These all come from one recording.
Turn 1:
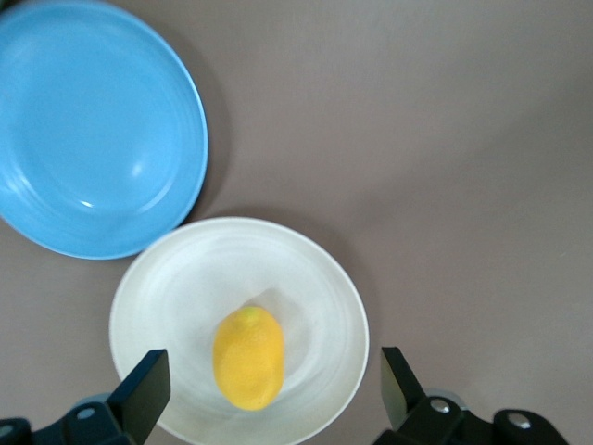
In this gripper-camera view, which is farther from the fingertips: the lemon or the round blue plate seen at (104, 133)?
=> round blue plate
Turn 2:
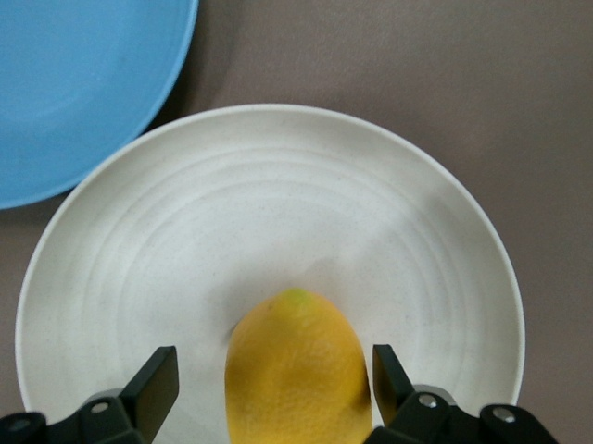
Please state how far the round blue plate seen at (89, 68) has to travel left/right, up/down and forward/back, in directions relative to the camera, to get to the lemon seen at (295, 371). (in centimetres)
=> right 9.5, down 12.5, back 3.3
